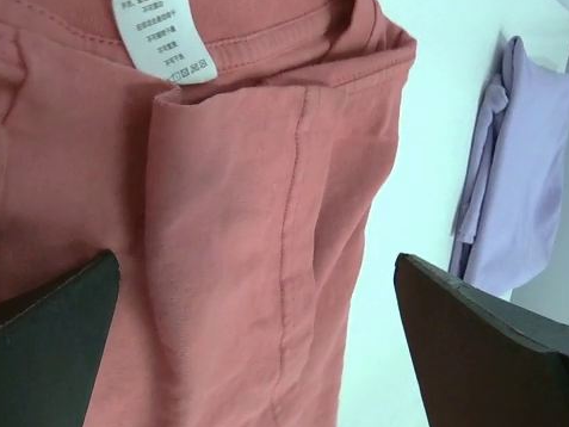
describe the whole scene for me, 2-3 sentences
Two dark gripper fingers reach in from the lower left and lower right over a reddish-pink garment with visible seams and a white printed label near the top. The garment lies on a white surface, with part of it folded over. A folded pale purple cloth sits on the right side.
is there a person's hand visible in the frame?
No, there's no hand in view.
How far away from the viewer does pixel (549, 211) sit?
about 22.6 inches
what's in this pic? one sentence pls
A close-up from a gripper camera of a salmon-pink garment being folded on a white surface, with a folded lavender cloth off to the right.
If I'm looking through this camera, how far away is pixel (440, 227)?
about 15.3 inches
Give me the depth of the white care label at (161, 26).
about 5.5 inches
